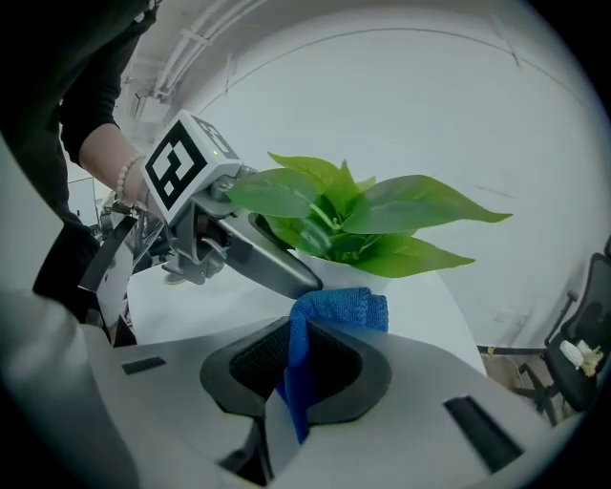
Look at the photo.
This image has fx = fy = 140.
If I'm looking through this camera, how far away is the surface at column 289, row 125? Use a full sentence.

The distance from the camera to the surface at column 289, row 125 is 31.4 inches.

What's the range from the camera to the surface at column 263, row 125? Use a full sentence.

Seen from the camera, the surface at column 263, row 125 lies at a depth of 34.9 inches.

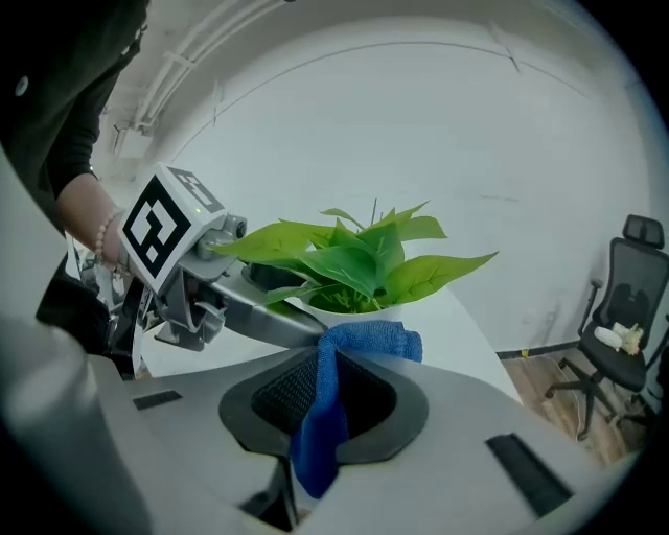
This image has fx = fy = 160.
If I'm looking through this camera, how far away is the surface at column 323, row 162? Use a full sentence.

The distance from the camera to the surface at column 323, row 162 is 31.4 inches.

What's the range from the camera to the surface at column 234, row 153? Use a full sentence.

Seen from the camera, the surface at column 234, row 153 lies at a depth of 38.2 inches.

